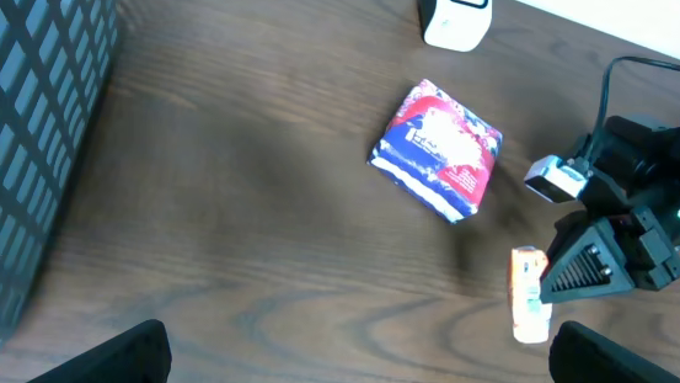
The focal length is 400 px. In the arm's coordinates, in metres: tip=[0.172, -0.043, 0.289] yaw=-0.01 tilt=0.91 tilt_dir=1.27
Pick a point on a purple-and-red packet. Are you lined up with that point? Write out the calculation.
Purple-and-red packet: pixel (437, 147)
Spot straight below the gripper: (239, 363)
Error right in the image: about 0.190 m
Error up in the image: about 0.234 m
Image right, in the arm's axes = (cos(yaw), sin(yaw)) = (cos(-0.01), sin(-0.01)) = (1.000, -0.010)
Image up, in the arm's axes = (-sin(yaw), cos(yaw)) = (0.010, 1.000)
Move = error right * image right + error up * image up = 0.190 * (1.000, -0.010) + 0.234 * (0.010, 1.000) = (0.192, 0.232) m
Target = tip + move = (0.172, -0.043) + (0.192, 0.232) = (0.364, 0.189) m
Length of the move = sqrt(0.192^2 + 0.232^2) = 0.301 m
Lined up (within 0.02 m)? 0.301 >= 0.02, so no
